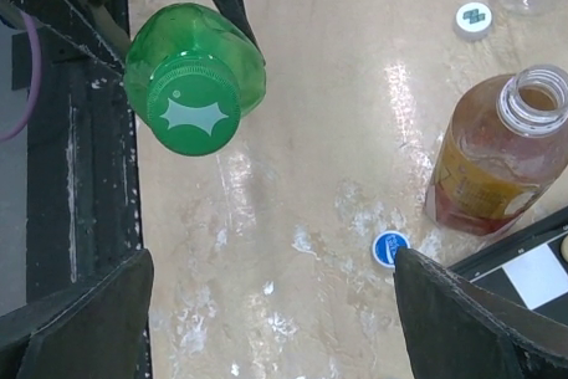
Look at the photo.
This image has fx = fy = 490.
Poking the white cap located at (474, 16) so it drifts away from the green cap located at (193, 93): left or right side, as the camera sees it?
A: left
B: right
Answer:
A
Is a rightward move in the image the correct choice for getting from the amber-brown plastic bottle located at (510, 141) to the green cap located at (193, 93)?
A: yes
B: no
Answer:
B
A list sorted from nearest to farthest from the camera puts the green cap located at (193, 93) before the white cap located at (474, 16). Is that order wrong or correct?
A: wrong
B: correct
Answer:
B
